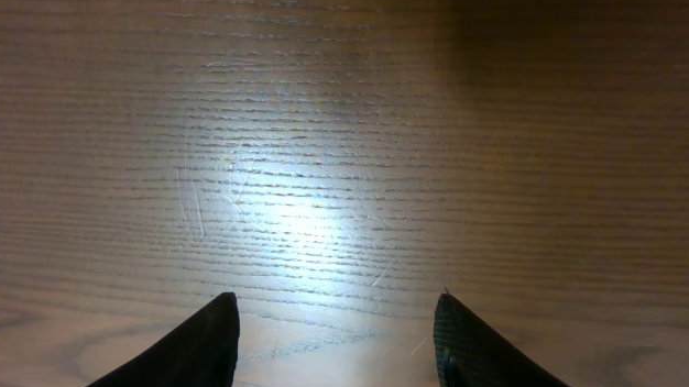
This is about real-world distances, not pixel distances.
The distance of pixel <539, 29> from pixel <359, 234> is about 4.4 inches.
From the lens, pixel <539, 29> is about 5.2 inches away.
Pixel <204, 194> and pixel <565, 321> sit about 7.9 inches from each other.
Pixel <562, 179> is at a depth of 6.2 inches.
